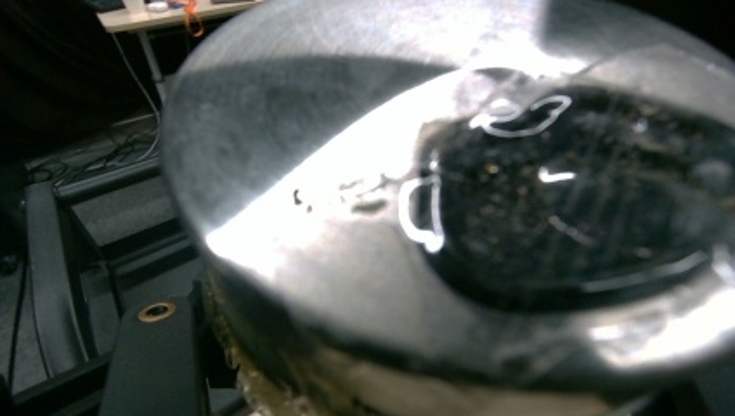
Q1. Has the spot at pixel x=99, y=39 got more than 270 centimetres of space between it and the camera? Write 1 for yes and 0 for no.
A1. 0

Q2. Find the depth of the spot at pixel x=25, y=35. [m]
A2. 1.399 metres

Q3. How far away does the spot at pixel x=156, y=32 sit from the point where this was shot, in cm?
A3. 155.2 centimetres

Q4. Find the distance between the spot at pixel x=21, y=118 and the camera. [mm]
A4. 1541 millimetres

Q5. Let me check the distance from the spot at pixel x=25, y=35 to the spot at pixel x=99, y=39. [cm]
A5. 22.8 centimetres

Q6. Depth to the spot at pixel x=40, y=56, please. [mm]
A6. 1463 millimetres

